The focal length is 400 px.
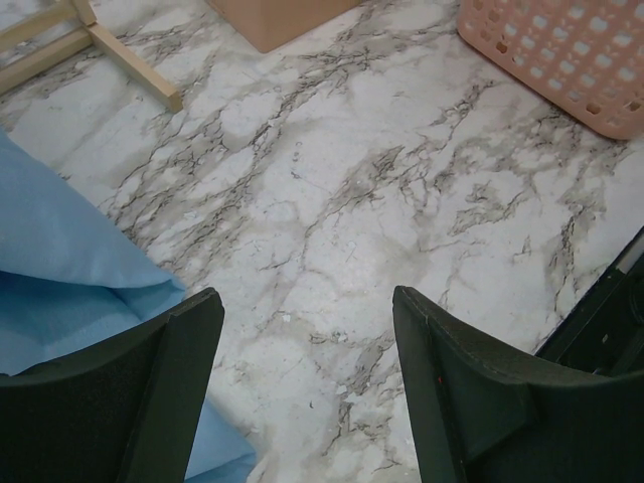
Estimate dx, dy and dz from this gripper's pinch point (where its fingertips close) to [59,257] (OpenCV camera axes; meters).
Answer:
(-0.142, -0.013, 0.070)

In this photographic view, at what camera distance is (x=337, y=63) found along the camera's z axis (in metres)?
0.423

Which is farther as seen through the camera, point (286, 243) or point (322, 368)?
point (286, 243)

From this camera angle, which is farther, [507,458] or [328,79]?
[328,79]

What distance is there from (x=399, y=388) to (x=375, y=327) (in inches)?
1.91

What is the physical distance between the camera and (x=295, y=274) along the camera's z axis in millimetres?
324

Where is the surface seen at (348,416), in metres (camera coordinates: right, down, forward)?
(0.016, 0.122, 0.283)

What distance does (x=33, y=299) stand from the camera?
0.820 ft

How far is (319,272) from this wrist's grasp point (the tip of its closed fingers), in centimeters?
17.7

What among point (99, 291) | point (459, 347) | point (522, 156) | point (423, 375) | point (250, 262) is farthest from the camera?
point (522, 156)

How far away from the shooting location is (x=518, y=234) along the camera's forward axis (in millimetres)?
352

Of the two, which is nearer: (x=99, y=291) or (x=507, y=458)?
(x=507, y=458)

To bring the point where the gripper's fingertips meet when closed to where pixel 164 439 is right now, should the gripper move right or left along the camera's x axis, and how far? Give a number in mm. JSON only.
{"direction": "left", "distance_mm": 32}

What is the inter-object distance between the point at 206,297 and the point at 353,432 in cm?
19.8

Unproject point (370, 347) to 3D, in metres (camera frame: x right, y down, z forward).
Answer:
(0.035, 0.078, 0.304)

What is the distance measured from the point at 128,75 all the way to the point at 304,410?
0.365 metres

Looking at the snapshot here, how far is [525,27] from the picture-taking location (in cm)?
38.0

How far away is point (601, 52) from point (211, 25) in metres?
0.389

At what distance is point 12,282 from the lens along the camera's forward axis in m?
0.247

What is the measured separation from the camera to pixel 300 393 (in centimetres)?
28.7

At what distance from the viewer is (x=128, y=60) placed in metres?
0.376

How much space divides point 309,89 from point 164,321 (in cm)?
35.3

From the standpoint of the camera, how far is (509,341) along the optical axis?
312 mm

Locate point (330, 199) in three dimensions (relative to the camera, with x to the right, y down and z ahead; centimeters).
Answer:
(0.4, -4.2, 35.4)

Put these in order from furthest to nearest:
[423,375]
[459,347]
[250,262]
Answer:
[250,262] → [423,375] → [459,347]

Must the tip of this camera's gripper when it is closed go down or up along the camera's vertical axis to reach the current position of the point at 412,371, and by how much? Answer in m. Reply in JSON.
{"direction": "down", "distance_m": 0.020}

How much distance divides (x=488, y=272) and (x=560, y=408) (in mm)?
309
